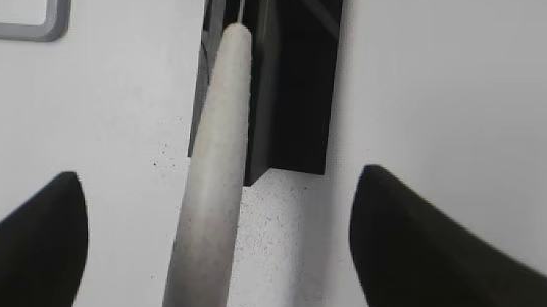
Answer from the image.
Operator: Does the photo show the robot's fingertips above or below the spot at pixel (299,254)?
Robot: In the photo, the robot's fingertips are above the spot at pixel (299,254).
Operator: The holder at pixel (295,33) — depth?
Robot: About 27 cm from the camera.
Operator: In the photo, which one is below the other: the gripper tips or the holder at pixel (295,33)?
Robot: In the photo, the gripper tips are below the holder at pixel (295,33).
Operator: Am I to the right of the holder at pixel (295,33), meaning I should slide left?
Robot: No
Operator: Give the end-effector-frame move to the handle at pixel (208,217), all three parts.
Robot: The fingertips need to go 0 cm left, 2 cm down and 2 cm forward.
